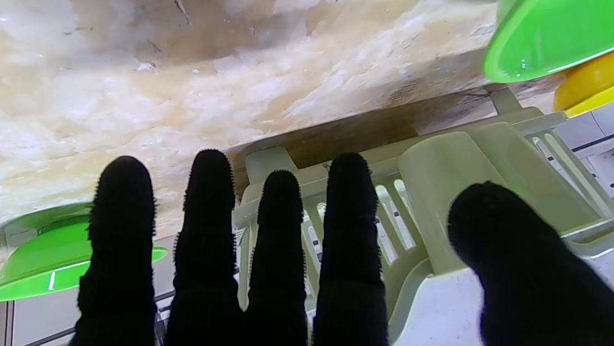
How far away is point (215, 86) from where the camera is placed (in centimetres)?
18.0

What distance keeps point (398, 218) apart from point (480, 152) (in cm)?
9.0

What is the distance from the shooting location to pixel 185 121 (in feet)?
0.665

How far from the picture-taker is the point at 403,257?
0.278 m

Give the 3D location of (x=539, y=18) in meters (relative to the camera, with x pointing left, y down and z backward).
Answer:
(-0.125, -0.083, -0.175)

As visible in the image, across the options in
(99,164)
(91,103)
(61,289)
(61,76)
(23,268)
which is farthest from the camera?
(61,289)

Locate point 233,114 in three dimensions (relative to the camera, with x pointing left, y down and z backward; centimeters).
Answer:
(5.3, -4.3, -21.7)

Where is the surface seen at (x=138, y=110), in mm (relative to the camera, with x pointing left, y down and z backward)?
(100, -37, -172)

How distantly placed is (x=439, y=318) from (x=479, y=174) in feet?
1.625

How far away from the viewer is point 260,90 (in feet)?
0.664

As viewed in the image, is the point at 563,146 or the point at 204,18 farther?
the point at 563,146

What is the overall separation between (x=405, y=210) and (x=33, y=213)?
339 millimetres

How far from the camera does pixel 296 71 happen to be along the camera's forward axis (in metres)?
0.197

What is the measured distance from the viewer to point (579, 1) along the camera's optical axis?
0.178 m

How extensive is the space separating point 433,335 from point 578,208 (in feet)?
1.585

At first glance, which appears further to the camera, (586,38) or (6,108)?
(586,38)

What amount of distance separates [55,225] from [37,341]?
357 millimetres

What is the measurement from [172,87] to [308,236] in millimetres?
174

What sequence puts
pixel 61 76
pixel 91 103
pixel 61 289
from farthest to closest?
pixel 61 289 > pixel 91 103 > pixel 61 76

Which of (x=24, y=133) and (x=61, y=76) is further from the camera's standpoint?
(x=24, y=133)

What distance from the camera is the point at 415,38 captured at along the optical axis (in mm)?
215

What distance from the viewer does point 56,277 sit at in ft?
1.130

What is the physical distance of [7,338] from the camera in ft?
1.494
